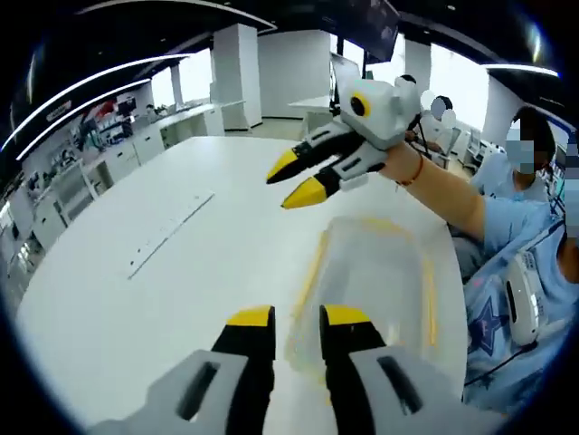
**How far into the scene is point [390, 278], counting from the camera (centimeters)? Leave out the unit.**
25.7

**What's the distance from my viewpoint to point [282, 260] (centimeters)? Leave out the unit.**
29.2

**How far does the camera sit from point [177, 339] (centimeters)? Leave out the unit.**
18.0

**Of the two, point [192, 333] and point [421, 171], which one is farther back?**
point [421, 171]

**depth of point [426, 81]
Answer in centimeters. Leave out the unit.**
249.4

